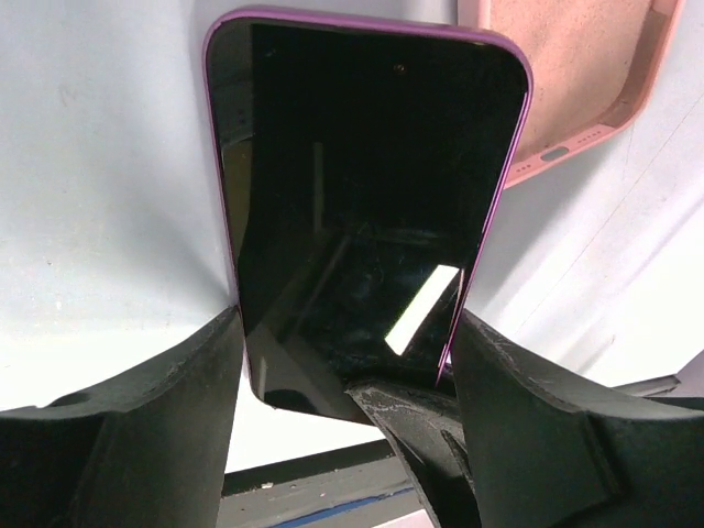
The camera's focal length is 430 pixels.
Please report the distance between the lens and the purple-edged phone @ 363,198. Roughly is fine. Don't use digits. twelve centimetres
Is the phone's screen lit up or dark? The phone's screen is dark, with only reflections showing on it.
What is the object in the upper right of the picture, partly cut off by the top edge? It looks like an empty pink phone case.
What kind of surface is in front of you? It is a smooth, white surface, like a tabletop.
